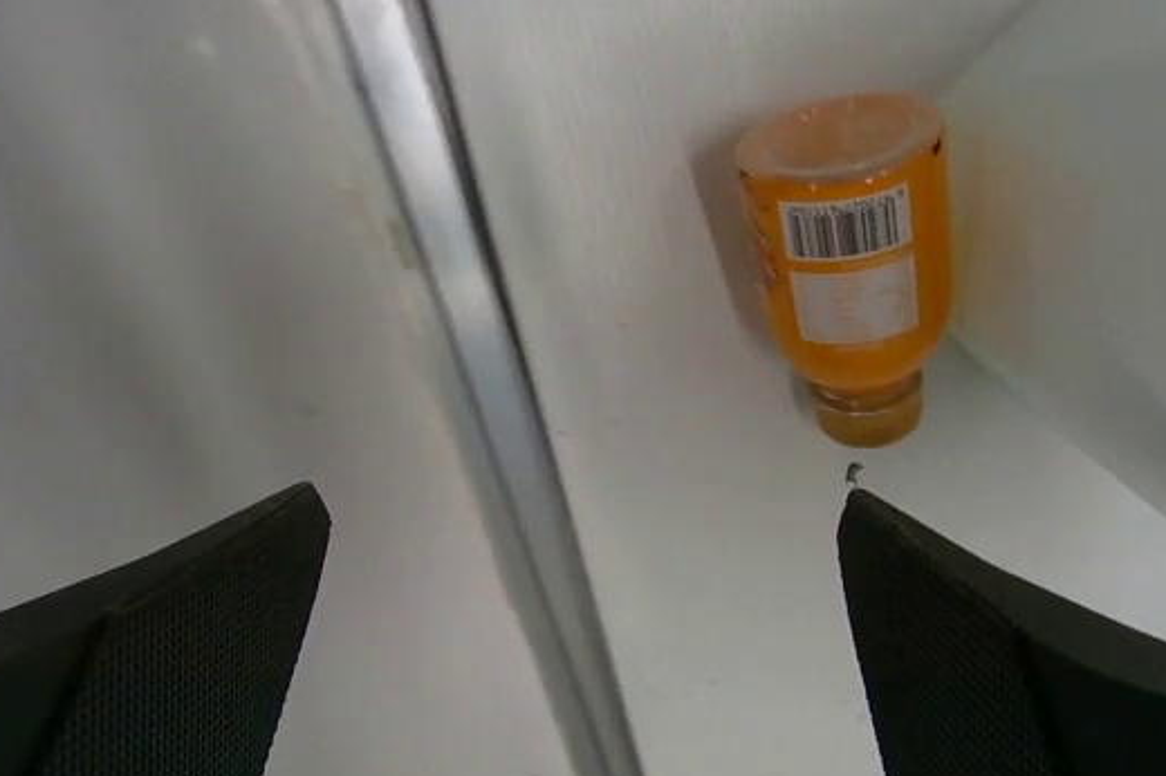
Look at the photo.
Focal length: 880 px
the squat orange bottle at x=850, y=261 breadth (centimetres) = 5.7
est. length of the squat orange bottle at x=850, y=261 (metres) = 0.120
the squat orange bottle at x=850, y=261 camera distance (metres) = 0.254
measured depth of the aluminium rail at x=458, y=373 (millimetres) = 308
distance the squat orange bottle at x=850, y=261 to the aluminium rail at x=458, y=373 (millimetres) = 138
